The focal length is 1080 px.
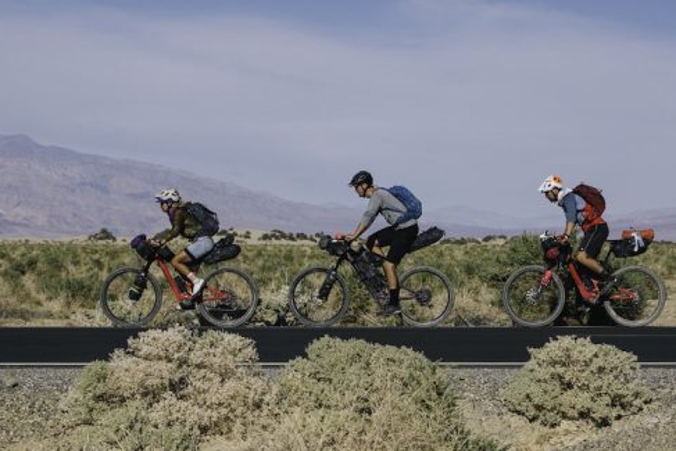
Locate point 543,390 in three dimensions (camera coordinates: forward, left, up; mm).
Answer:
(10894, -2101, -1690)

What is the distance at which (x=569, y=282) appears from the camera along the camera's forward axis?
19.4 m

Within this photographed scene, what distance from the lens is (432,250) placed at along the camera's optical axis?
4565cm

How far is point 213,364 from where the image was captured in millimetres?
10638

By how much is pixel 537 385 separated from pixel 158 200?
7703 millimetres

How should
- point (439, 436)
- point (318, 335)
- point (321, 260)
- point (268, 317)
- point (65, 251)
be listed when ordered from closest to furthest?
point (439, 436) < point (318, 335) < point (268, 317) < point (321, 260) < point (65, 251)

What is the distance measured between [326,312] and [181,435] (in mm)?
9794

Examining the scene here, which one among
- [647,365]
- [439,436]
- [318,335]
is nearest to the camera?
[439,436]

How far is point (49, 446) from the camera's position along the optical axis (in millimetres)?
10038

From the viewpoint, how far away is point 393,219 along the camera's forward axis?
16.4 meters

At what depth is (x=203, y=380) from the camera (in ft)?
34.1

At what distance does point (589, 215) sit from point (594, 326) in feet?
7.54

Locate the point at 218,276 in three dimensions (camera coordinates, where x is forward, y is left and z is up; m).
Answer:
(17.75, 1.92, -0.84)

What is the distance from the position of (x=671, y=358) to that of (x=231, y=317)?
274 inches

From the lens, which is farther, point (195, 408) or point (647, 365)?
point (647, 365)

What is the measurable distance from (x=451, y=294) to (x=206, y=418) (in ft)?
29.0

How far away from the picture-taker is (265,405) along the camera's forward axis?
1026 centimetres

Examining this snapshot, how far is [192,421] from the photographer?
987 centimetres

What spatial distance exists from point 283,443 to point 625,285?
524 inches

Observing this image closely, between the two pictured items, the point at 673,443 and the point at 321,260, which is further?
the point at 321,260

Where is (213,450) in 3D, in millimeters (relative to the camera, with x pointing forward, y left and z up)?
(9733, 1101, -2008)

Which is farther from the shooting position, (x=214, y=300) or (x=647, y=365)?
(x=214, y=300)

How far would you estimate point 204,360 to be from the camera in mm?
10667
